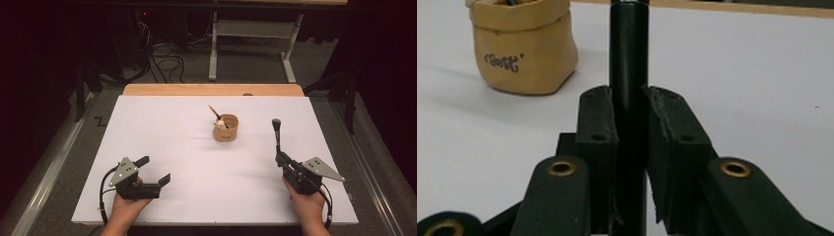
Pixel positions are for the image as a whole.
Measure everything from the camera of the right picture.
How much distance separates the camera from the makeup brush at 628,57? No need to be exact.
9 cm
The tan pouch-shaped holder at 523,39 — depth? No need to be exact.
24 cm
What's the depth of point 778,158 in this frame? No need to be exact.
20 cm
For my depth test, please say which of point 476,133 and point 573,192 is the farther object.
point 476,133
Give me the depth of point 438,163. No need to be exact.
21 cm
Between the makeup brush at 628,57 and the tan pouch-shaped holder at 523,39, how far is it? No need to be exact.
17 cm
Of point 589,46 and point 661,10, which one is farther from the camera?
point 661,10
